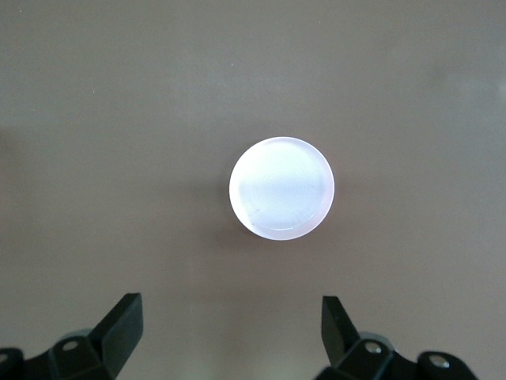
> From the tips of the fingers, how far forward along the approach axis is the bare pink plate at (282, 189)?
(A) 93.9 centimeters (B) 25.6 centimeters (C) 60.9 centimeters (D) 39.5 centimeters
D
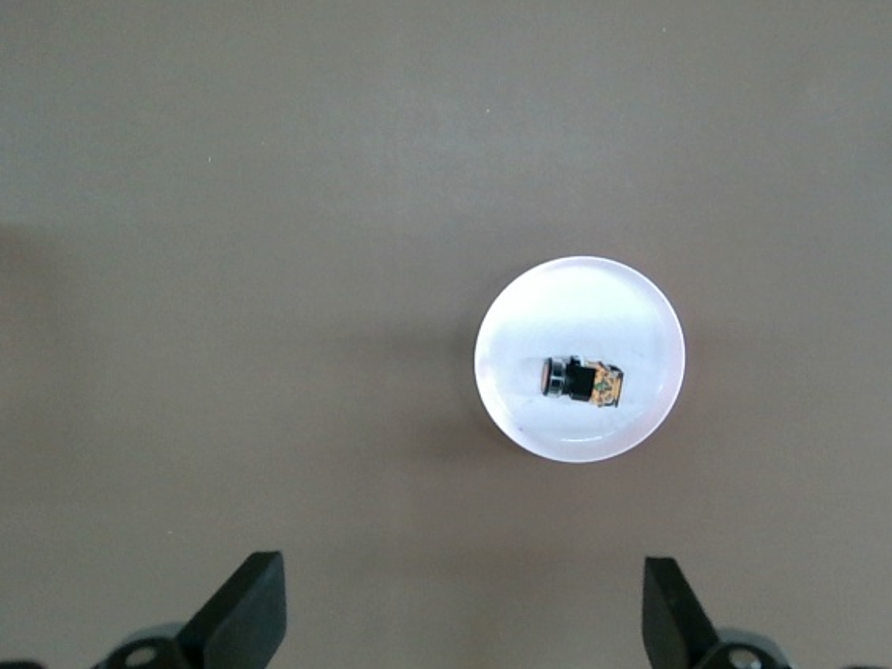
> From the tips of the fingers, how far forward along the approach axis is the plate at (631, 299)?
(A) 38.6 centimeters (B) 21.4 centimeters
A
